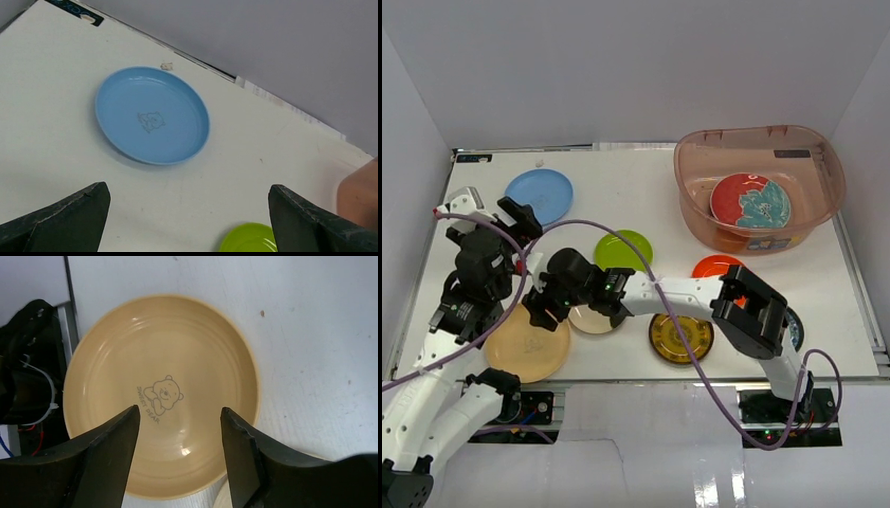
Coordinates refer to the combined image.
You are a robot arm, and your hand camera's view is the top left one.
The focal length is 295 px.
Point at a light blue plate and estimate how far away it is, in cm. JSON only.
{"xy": [152, 114], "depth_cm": 51.8}
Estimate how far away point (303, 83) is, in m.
0.665
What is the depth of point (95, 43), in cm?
55.1
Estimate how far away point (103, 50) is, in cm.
55.0
